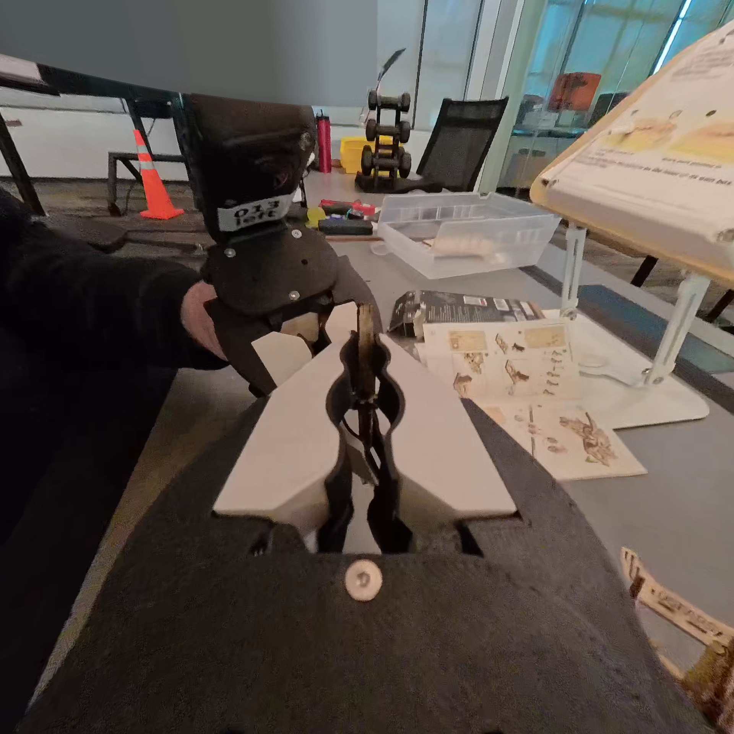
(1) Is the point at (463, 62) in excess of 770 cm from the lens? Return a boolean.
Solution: false
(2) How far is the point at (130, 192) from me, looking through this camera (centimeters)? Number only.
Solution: 345.9
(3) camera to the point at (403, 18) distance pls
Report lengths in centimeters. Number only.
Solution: 375.1
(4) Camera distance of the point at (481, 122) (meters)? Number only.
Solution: 1.436
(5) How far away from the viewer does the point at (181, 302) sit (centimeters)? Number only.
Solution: 23.7
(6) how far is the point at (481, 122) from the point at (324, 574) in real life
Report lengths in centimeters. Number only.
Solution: 189.5
